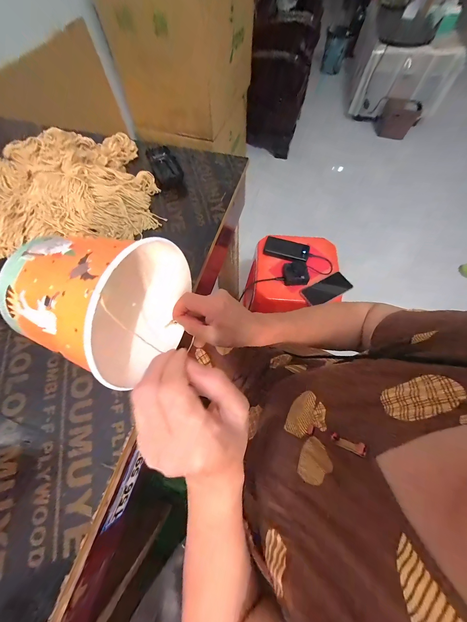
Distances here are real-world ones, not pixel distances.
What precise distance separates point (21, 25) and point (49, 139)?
4.291 ft

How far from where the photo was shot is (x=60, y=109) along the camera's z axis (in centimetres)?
77.3

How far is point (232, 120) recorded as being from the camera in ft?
4.362

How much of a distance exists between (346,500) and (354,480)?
1.7 cm

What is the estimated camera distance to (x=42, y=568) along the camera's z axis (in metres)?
0.220

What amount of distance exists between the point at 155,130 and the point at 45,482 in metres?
1.406

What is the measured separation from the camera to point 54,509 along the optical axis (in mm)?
240

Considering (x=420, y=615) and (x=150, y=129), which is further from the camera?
(x=150, y=129)

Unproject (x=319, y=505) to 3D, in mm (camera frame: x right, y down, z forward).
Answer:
(75, 169, 196)

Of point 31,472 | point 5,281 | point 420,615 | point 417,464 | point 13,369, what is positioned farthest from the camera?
point 13,369

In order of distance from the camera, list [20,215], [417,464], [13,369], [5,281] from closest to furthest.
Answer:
[417,464] < [5,281] < [13,369] < [20,215]

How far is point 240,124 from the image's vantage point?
1.373 meters

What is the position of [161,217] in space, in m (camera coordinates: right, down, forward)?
(-0.136, -0.176, 0.424)

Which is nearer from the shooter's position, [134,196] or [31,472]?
[31,472]

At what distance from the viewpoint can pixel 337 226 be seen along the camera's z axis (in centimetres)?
170.3

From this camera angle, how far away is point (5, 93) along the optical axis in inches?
25.85

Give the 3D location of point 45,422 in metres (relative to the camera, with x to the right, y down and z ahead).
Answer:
(-0.231, 0.137, 0.276)

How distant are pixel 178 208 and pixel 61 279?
299 millimetres

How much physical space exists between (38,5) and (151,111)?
59.0 centimetres

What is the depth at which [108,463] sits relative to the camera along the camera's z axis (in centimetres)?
25.8

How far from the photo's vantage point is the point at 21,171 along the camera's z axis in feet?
1.327

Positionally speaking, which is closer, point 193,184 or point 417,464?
point 417,464

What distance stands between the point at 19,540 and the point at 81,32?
1.302m
